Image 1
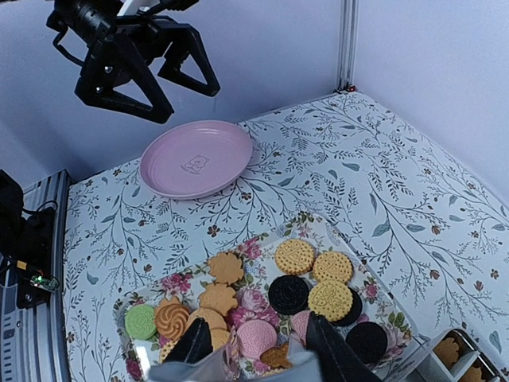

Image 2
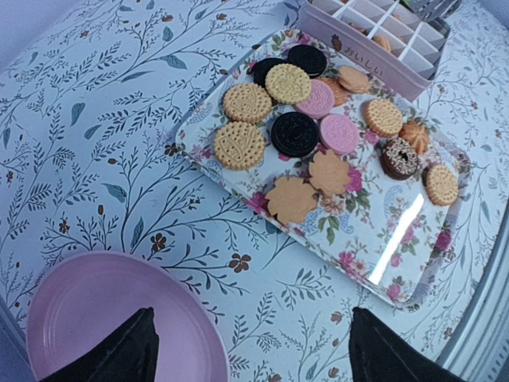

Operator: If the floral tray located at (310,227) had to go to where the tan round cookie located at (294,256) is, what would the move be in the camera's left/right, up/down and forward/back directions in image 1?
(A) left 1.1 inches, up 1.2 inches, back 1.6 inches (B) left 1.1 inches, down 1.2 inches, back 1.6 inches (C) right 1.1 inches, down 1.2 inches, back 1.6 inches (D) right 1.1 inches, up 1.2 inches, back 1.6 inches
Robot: B
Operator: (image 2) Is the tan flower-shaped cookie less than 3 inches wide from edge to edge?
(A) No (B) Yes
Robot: B
